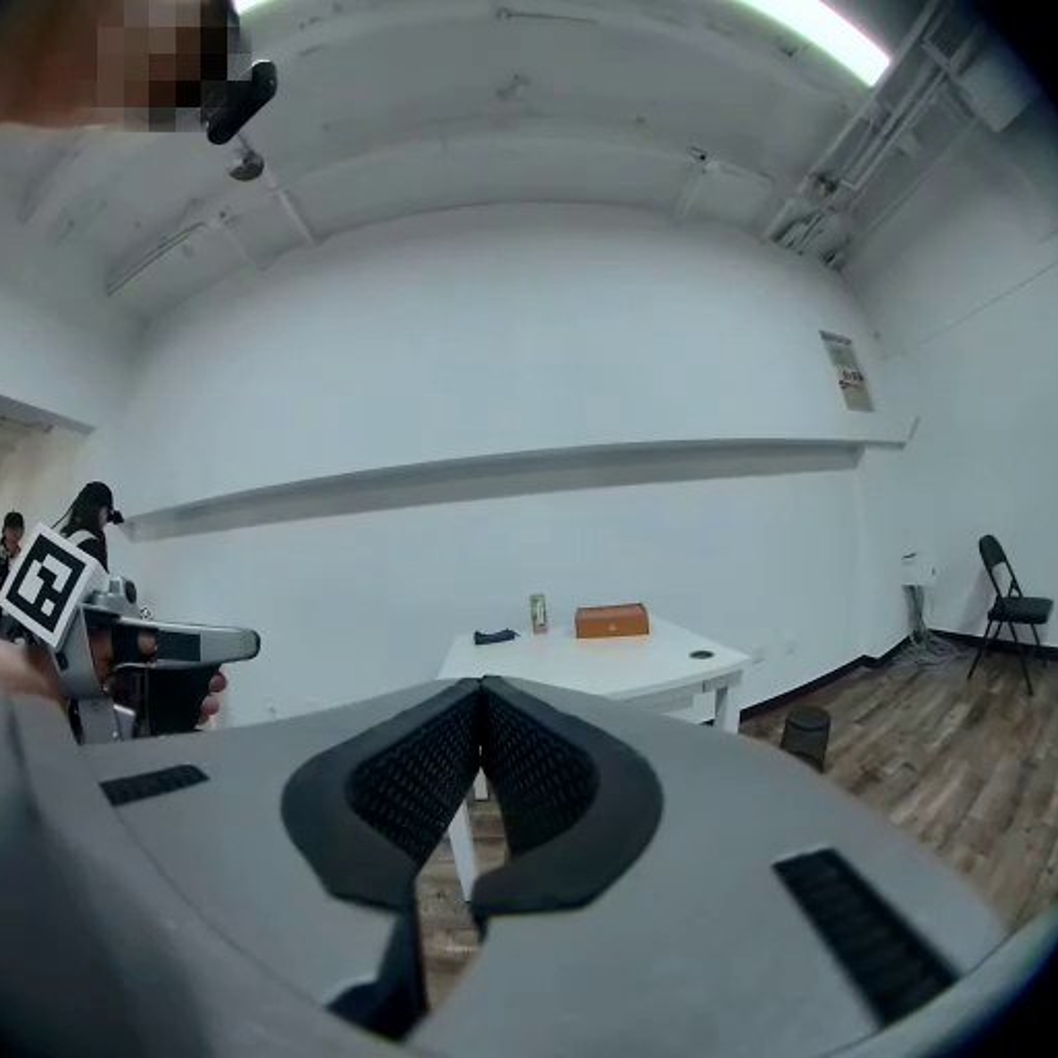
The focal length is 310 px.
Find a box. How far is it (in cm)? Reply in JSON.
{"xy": [612, 618], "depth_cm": 97.5}
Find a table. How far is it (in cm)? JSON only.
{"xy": [592, 664], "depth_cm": 77.6}
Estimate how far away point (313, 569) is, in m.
1.39
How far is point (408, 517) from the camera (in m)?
1.39
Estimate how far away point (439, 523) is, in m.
1.38
